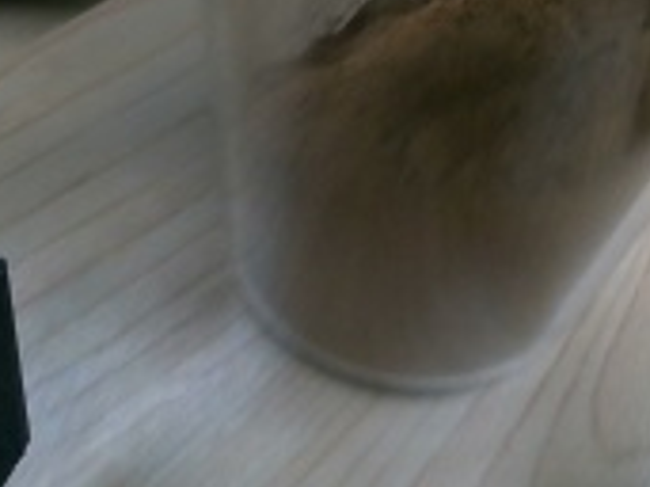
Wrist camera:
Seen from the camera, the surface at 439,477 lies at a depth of 15.0 cm.
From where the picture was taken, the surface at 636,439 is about 15.7 cm away.
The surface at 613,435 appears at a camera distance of 15.8 cm.
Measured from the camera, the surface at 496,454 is 15.3 cm away.
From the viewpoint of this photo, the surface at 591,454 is 15.5 cm away.
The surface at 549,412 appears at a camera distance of 15.9 cm.
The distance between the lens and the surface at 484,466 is 15.2 cm.
